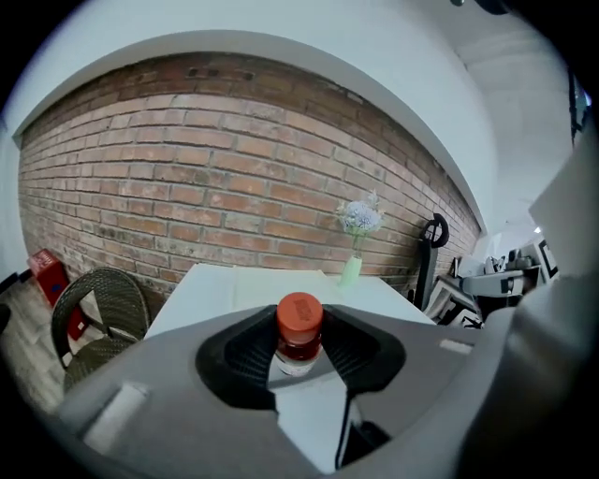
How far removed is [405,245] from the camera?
2.181 ft

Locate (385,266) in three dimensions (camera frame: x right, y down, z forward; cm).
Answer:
(44.3, 14.7, 66.2)

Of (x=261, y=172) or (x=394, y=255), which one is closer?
(x=261, y=172)

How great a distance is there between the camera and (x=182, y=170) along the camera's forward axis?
32.7 centimetres

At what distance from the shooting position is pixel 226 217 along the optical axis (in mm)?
406

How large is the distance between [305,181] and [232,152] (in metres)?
0.239

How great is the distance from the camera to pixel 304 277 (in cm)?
36.6

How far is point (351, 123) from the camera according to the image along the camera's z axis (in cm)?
40.6

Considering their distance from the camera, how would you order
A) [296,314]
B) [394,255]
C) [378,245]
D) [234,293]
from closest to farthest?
[296,314], [234,293], [378,245], [394,255]

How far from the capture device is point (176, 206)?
1.152 feet

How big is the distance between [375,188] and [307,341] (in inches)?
23.09

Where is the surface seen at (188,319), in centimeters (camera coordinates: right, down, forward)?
(-22.9, 16.9, 22.3)

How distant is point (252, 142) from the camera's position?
0.359m

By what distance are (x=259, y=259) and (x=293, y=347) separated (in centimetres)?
40.9

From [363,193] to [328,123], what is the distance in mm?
278

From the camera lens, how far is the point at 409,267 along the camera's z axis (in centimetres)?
73.8

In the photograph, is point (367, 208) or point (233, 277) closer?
point (233, 277)
